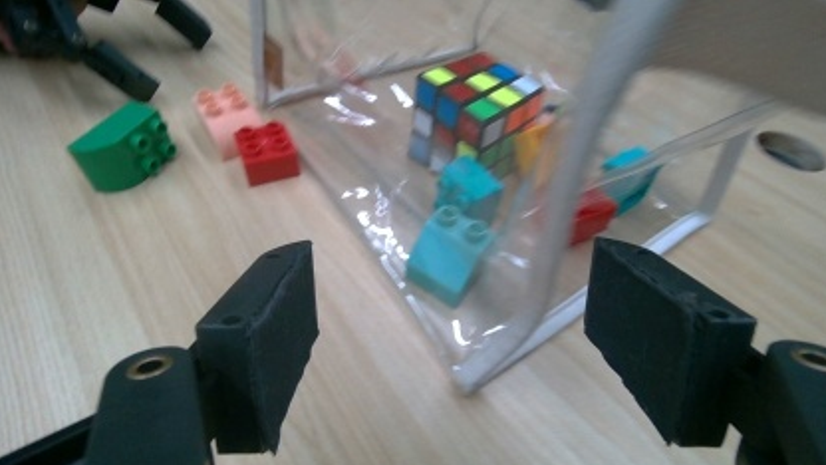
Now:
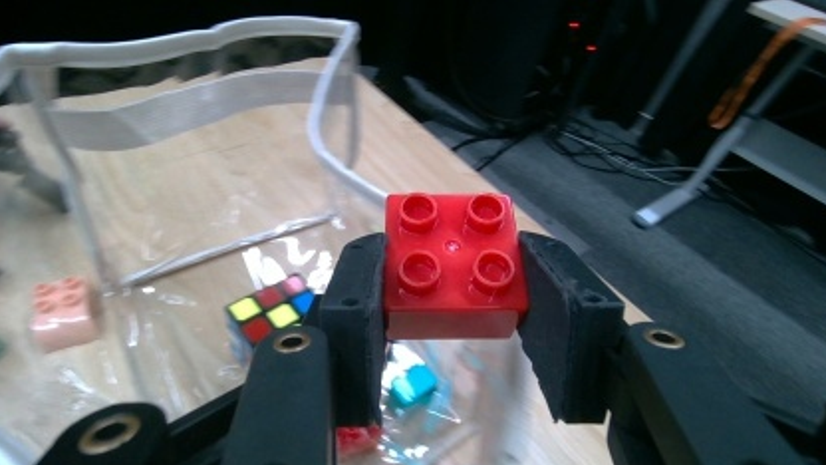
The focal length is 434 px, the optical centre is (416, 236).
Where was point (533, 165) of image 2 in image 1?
hidden
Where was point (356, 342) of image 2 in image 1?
on the gripper
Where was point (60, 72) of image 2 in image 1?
out of view
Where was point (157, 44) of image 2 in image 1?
out of view
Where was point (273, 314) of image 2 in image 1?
[471, 81]
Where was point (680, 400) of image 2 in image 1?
on the gripper
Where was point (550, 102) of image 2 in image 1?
hidden
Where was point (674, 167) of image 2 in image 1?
hidden
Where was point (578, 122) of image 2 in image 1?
hidden
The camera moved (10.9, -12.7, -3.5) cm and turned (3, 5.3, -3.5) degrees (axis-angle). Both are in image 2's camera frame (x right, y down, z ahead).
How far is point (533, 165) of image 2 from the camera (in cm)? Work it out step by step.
In image 1: hidden, so can't triangulate
Depth by eye ≈ 176.4 cm
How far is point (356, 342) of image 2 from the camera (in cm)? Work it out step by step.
In image 1: it moves with the camera, so can't triangulate
Depth by eye ≈ 7.0 cm
